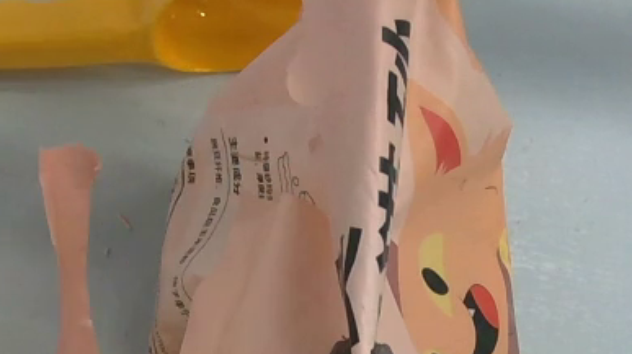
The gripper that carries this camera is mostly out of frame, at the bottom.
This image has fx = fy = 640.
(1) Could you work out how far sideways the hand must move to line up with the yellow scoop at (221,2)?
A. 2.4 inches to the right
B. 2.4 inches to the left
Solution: B
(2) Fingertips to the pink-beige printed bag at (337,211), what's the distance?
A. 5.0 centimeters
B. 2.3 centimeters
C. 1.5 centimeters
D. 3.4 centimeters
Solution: D
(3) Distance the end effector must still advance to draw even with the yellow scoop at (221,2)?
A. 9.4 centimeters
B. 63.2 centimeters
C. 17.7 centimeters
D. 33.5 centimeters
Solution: C
